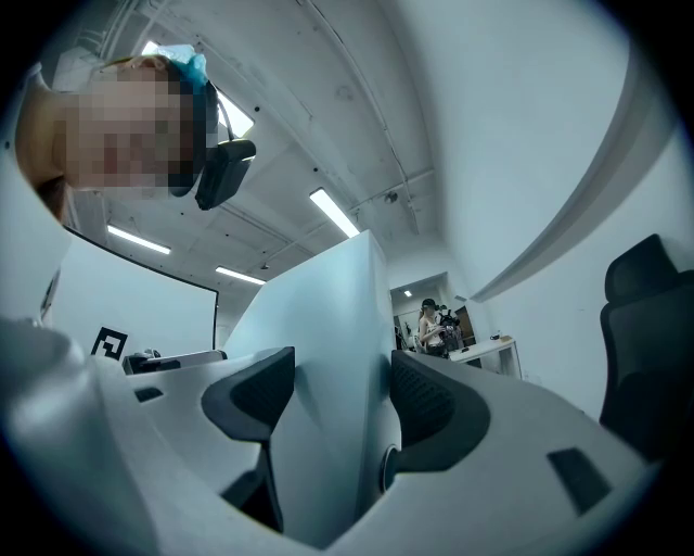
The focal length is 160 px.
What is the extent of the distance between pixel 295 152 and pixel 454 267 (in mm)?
3271

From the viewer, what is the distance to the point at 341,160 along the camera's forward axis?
1909 mm

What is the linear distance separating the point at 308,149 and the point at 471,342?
461.2cm

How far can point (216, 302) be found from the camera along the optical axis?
3.604 ft

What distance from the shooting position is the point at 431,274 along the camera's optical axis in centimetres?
301.9

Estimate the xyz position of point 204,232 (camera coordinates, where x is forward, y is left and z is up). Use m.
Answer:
(2.871, 2.981, 0.857)

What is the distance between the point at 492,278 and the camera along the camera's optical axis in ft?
4.427

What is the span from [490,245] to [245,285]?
6.772 metres

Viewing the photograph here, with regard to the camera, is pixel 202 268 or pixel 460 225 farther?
pixel 202 268

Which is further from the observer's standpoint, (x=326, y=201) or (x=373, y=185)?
(x=373, y=185)

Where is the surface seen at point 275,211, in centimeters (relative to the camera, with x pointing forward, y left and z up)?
(267.2, 117.2, 108.2)

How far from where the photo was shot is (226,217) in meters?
2.668

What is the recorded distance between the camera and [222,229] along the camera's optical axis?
2.931 meters

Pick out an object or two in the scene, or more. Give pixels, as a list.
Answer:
- folder (325, 315)

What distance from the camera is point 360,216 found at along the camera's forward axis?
9.048 ft

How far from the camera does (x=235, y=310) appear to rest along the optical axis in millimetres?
6127

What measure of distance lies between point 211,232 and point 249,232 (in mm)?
862

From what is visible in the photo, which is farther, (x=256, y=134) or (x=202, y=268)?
(x=202, y=268)
